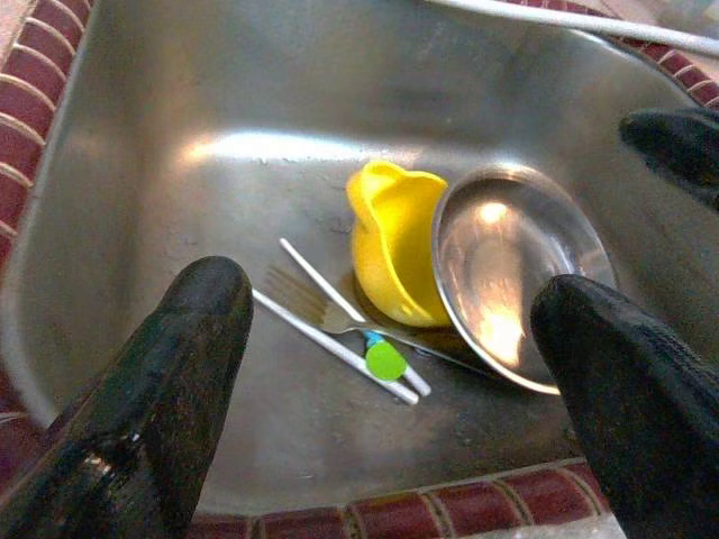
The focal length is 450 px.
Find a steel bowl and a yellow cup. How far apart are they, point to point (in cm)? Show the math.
Steel bowl: at (510, 280), depth ≈ 29.2 cm
Yellow cup: at (388, 246), depth ≈ 26.6 cm
Offset in the image plane ≈ 8.3 cm
Depth offset = 29.2 − 26.6 = 2.6 cm
Straight-line distance = √(offset in the image plane² + depth offset²) = √(8.3² + 2.6²) = 8.7 cm
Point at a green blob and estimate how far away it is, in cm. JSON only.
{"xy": [385, 362], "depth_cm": 28.2}
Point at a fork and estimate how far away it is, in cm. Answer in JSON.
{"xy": [309, 304], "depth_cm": 29.4}
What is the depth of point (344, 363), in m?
0.281
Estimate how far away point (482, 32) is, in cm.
33.4
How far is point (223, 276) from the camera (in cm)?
9.1
